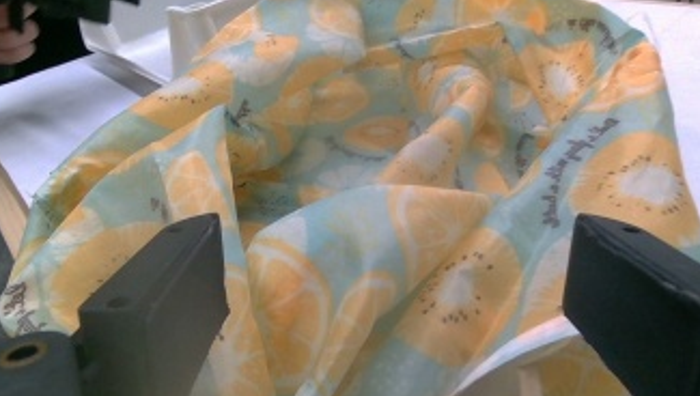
From the camera's viewpoint, the closer of the point at (89,326) and the point at (558,231) is the point at (89,326).
The point at (653,33) sits 15 inches from the camera.
The nearer to the camera, of the point at (462,214) and the point at (3,128), is the point at (462,214).
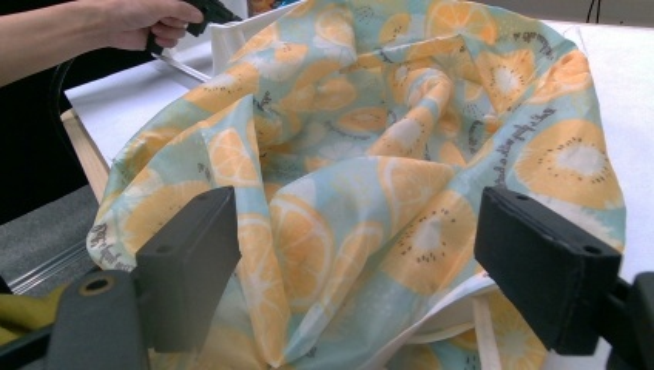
From the camera's viewpoint, the closer of the point at (463,316) and the point at (630,137) is the point at (463,316).
The point at (102,162) sits 13 inches from the camera.
The nearer to the camera, of the point at (651,179) and the point at (159,255), is the point at (159,255).
